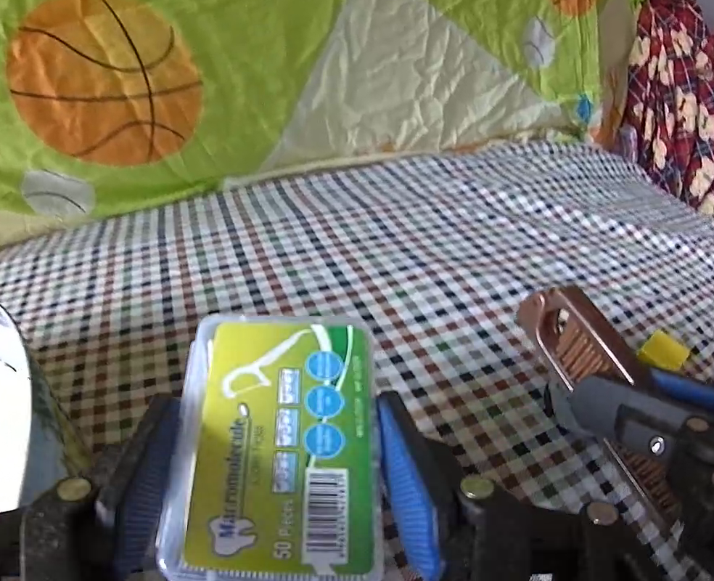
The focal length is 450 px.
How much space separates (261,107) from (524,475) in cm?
34.1

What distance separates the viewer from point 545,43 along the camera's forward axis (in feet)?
1.529

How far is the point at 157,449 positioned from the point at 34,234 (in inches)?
13.98

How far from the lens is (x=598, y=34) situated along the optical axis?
1.570 feet

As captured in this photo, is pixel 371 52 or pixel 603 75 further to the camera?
pixel 603 75

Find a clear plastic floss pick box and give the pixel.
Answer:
(281,462)

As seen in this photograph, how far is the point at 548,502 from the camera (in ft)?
0.519

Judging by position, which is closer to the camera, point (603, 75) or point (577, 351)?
point (577, 351)

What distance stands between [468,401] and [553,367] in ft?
0.215

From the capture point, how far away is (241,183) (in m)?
0.402

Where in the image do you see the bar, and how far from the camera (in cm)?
(578, 338), 13.9 cm

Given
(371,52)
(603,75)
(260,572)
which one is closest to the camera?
(260,572)

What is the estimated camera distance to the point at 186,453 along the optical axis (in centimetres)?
9.6

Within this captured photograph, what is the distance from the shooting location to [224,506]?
8.9cm

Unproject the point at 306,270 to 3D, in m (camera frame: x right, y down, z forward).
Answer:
(-0.034, -0.013, 0.296)

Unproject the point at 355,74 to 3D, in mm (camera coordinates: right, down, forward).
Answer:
(5, -203, 385)

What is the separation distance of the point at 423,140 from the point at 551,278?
240 millimetres

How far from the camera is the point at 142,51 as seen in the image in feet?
0.914

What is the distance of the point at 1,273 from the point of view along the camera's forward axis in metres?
0.283
